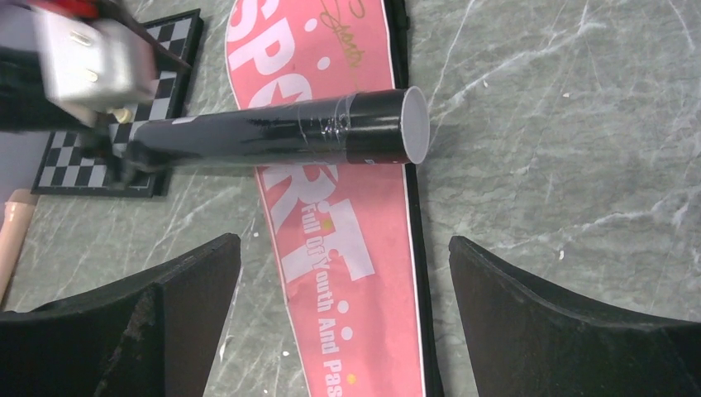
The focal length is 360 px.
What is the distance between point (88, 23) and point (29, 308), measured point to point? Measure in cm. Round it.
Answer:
That's roughly 62 centimeters.
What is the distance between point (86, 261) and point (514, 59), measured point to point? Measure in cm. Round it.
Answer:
That's roughly 66 centimeters.
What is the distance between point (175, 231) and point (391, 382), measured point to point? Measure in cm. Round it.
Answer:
That's roughly 36 centimeters.
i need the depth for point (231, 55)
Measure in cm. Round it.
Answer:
Depth: 50 centimeters.
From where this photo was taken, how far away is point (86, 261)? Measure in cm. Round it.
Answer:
Roughly 56 centimeters.
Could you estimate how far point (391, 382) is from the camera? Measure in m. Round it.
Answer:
Roughly 0.31 meters from the viewpoint.
